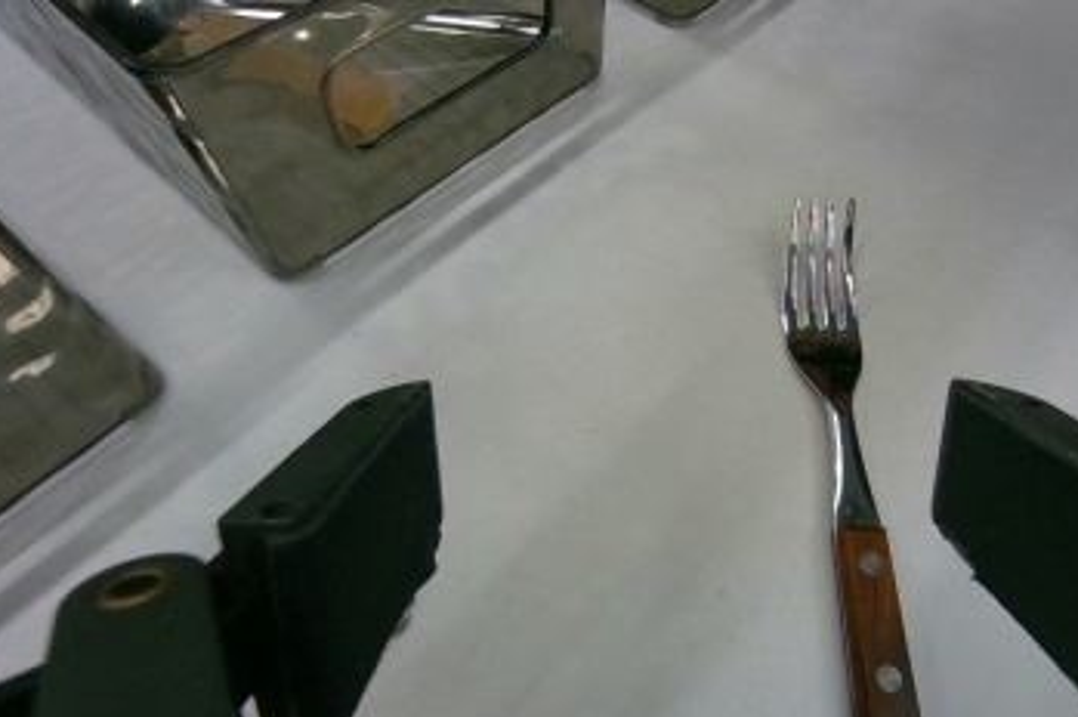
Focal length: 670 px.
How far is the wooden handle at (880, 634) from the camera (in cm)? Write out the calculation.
True span ≈ 1.3 cm
Opposite edges: (846, 639), (902, 631)
Apparent span = √((902 − 846)² + (639 − 631)²) = 57 px
Distance = focal length × true span / apparent span = 670 × 1.3 / 57 = 15.3 cm
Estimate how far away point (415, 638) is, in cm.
16.3
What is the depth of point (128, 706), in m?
0.049
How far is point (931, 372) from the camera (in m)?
0.210
